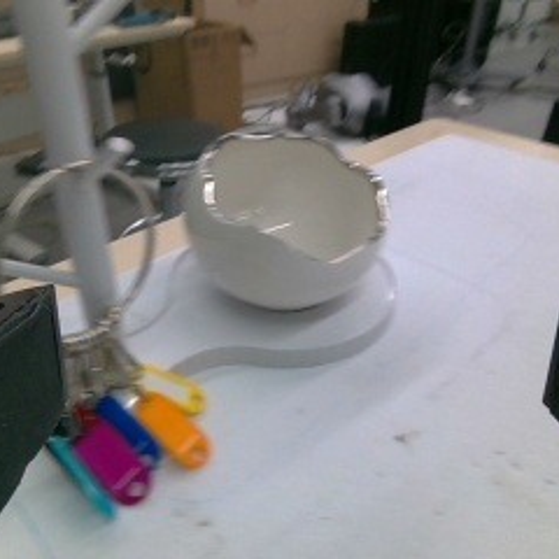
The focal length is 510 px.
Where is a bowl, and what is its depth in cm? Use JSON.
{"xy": [282, 203], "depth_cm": 38.1}
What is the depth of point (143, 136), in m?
1.26
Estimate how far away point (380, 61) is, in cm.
302.6
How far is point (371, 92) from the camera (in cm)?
237.0
